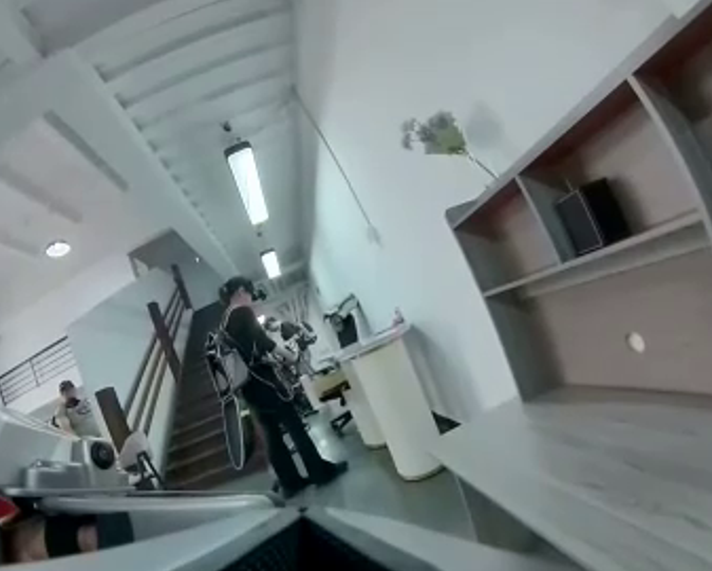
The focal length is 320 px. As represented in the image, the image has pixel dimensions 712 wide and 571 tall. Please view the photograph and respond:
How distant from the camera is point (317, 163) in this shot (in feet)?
6.54

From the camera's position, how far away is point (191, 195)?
7.023 ft

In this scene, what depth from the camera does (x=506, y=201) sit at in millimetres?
684

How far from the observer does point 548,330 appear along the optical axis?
0.71 metres

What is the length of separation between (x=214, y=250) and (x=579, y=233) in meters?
2.81

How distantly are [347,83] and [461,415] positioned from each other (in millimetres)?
1474

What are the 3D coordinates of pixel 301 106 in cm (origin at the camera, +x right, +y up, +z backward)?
(-29.3, 107.7, -183.6)

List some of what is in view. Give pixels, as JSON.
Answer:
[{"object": "grey bench", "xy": [685, 527]}]

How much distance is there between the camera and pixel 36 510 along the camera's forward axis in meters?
0.06

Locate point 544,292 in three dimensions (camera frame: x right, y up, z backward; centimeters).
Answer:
(42.0, -0.3, -68.7)

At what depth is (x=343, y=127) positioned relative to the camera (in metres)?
1.45

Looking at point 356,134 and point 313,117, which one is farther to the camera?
point 313,117

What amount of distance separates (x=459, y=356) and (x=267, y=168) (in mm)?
1905

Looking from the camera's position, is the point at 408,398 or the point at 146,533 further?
the point at 408,398

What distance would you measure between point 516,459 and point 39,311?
18.887ft

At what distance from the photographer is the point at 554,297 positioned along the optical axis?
0.67m

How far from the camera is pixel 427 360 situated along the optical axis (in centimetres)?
154.9
